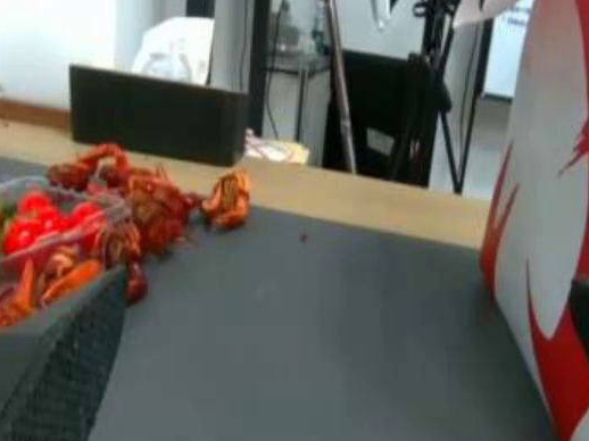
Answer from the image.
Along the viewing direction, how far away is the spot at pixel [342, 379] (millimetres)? 314
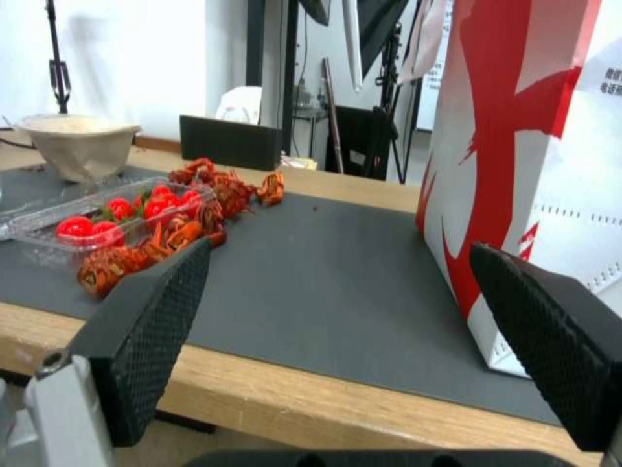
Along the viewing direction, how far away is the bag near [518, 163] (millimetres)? 213
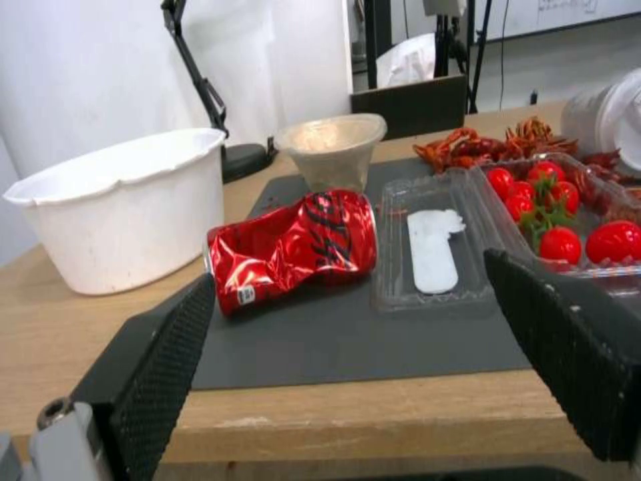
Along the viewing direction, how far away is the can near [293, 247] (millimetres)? 267
